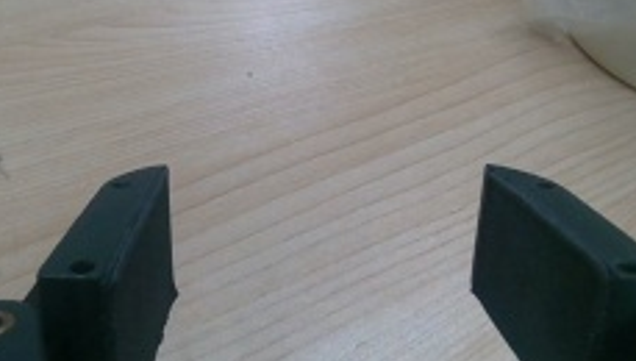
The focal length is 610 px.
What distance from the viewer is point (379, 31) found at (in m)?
0.298

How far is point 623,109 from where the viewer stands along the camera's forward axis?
11.36 inches

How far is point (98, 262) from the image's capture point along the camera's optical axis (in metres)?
0.071

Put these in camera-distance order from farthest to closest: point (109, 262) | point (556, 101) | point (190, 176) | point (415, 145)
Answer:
point (556, 101) > point (415, 145) > point (190, 176) > point (109, 262)

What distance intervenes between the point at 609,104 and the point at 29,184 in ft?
0.832

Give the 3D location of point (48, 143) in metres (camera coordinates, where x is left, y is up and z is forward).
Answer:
(0.103, 0.014, 0.221)

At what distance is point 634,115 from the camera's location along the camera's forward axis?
0.288 meters

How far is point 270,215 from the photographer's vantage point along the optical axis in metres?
0.218

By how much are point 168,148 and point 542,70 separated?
0.183m

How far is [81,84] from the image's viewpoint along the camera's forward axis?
9.58 inches

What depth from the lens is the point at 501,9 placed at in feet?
1.074

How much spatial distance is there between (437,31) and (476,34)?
20mm

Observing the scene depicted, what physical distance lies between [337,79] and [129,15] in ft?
0.338

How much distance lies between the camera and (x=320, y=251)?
0.212 m

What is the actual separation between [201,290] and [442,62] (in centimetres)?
16.3

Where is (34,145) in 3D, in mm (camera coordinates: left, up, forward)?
(108, 13, 220)

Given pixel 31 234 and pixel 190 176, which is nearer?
pixel 31 234

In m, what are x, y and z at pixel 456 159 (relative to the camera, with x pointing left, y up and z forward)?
(-0.055, 0.008, 0.251)

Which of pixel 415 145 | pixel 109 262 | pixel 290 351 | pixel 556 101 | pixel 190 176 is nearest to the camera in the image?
pixel 109 262

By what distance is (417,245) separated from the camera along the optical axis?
22.0cm

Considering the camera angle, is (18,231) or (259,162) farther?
(259,162)

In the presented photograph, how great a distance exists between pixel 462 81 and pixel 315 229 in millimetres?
113

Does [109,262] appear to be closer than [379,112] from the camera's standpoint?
Yes
